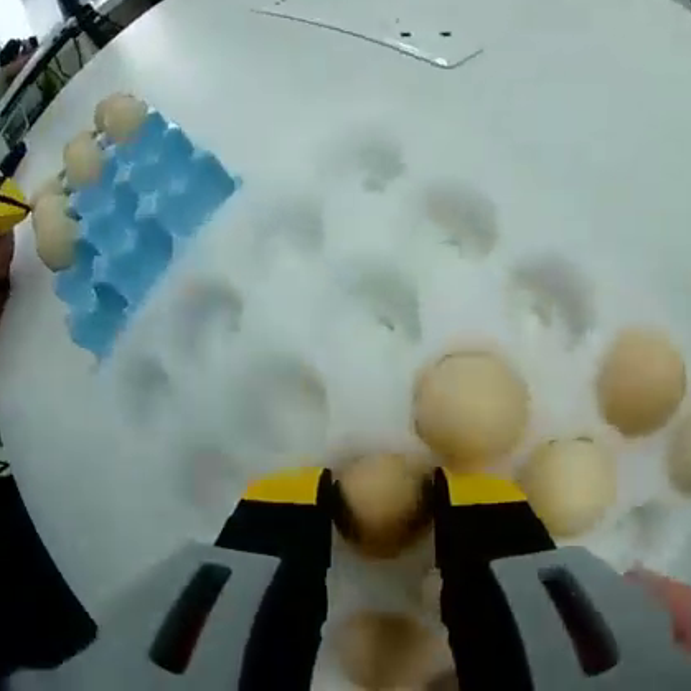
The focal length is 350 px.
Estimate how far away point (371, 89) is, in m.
0.21
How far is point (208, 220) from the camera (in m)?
0.15
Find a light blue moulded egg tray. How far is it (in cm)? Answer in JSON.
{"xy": [160, 187], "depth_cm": 17.3}
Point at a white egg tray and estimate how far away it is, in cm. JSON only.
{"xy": [286, 335], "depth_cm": 13.7}
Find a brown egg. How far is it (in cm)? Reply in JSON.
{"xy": [472, 401], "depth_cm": 11.1}
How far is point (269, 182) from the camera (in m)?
0.16
